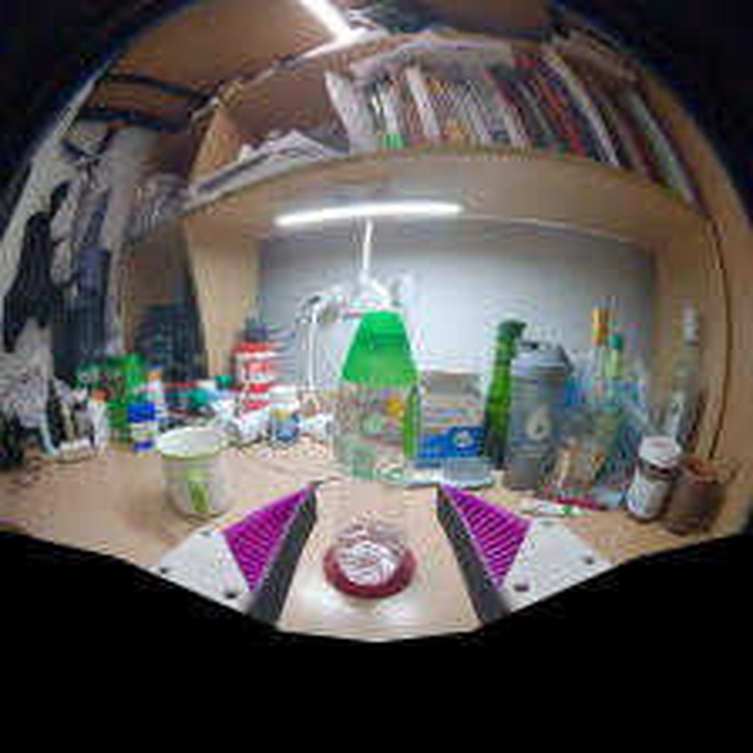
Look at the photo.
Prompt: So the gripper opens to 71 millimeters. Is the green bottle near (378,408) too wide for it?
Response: No.

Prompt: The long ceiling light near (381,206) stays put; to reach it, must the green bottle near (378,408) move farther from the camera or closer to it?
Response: Farther.

